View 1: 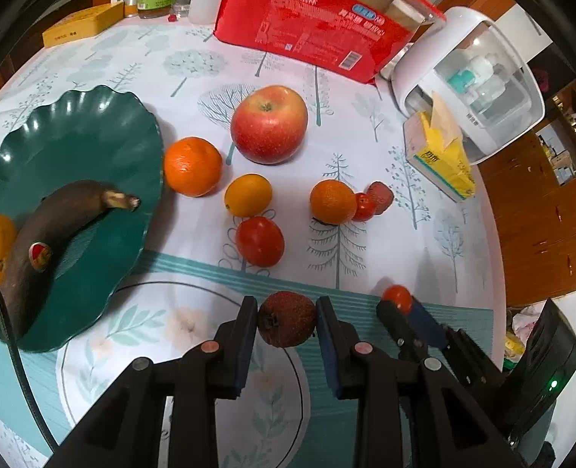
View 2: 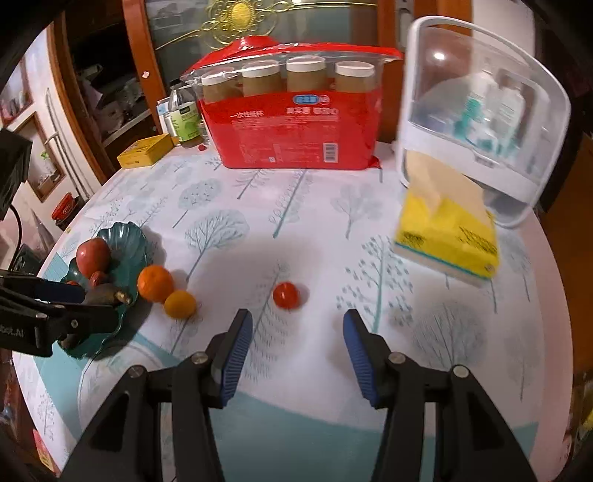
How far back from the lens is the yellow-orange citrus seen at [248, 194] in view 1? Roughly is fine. Its depth is about 6 inches.
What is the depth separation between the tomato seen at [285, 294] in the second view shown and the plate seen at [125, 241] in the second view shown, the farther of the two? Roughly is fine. 3 inches, approximately.
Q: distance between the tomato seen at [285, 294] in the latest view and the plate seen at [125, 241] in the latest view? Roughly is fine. About 11 inches apart.
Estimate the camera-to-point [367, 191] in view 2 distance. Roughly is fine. I'd say 13 inches.
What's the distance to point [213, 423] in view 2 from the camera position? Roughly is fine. 6 inches from the camera.
